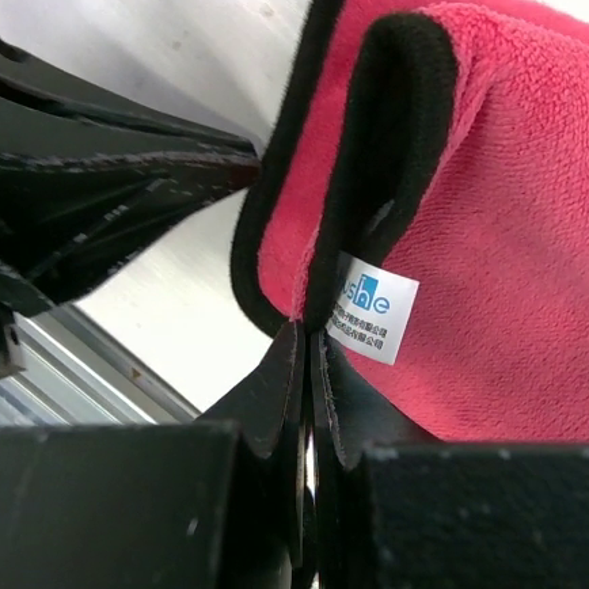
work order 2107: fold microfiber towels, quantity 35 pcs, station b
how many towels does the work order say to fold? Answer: it says to fold 35 pcs.
How wide does the white tag located at (373, 304) measure? Give it in cm. A rough figure will do. Say it as you would aloud. Answer: Two centimetres
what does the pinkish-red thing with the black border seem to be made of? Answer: soft, fuzzy fabric
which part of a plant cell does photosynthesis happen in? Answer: the chloroplast
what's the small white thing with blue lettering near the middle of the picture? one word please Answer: tag
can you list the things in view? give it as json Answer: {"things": ["pinkish-red cloth with black edging", "white tag", "black gripper fingers", "another black pointed gripper", "white surface", "metal rail"]}
